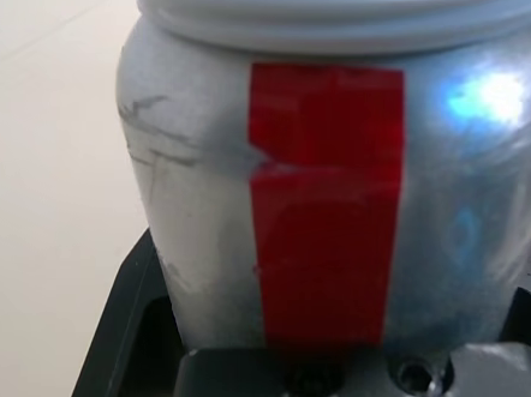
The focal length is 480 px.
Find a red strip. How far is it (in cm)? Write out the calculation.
Location: (326, 122)
Endpoints: (252, 206), (397, 206)
Span in pixels = 397 - 252 = 145 px
Physical span: about 1.7 cm
Distance = focal length * physical span / span in pixels = 480 * 1.7 / 145 = 5.6 cm
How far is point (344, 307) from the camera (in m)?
0.065
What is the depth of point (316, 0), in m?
0.049
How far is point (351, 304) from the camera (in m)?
0.064
